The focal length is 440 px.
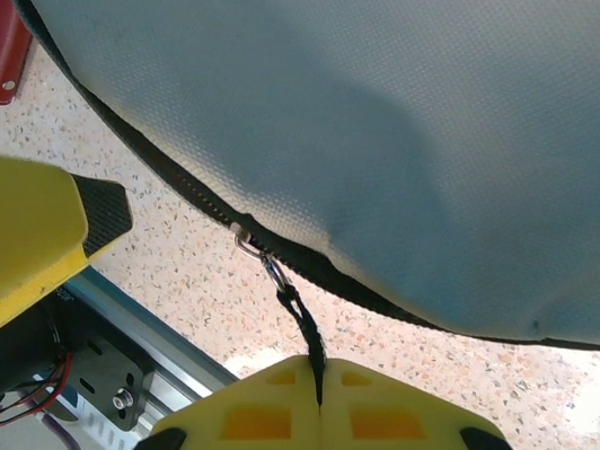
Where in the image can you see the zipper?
(187,185)

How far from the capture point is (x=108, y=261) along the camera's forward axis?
28.7 centimetres

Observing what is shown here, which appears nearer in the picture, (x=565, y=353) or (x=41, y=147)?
(x=565, y=353)

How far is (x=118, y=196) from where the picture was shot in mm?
129

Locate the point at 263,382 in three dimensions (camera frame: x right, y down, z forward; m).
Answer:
(-0.006, 0.028, 0.079)

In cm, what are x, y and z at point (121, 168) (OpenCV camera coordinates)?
(-10.3, -3.3, 25.7)

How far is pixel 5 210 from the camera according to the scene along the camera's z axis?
0.227ft

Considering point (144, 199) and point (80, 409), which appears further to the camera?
point (80, 409)

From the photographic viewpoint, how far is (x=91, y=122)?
0.847ft

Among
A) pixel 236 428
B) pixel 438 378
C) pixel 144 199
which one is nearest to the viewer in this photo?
pixel 236 428

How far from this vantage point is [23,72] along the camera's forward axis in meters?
0.275

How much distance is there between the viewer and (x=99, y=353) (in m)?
0.305

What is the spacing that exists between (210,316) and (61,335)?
128 mm

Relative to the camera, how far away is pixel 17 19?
244 mm

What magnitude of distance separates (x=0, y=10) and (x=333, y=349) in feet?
0.847

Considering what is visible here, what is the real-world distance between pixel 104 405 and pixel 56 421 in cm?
9.2

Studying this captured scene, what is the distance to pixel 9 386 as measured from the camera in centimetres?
29.2

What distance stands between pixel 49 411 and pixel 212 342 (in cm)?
21.2
